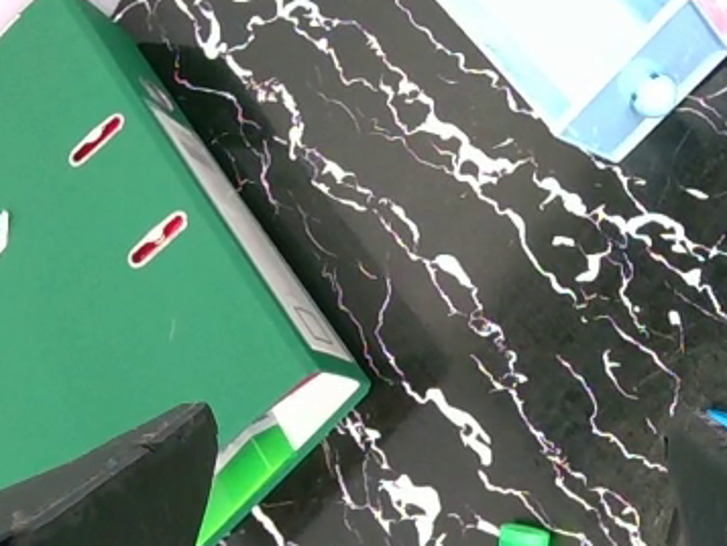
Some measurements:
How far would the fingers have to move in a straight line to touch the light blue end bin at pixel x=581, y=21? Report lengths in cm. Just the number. 31.0
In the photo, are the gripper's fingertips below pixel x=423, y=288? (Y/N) Y
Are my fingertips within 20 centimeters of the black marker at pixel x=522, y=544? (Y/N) N
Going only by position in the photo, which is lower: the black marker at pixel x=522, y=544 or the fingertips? the black marker at pixel x=522, y=544
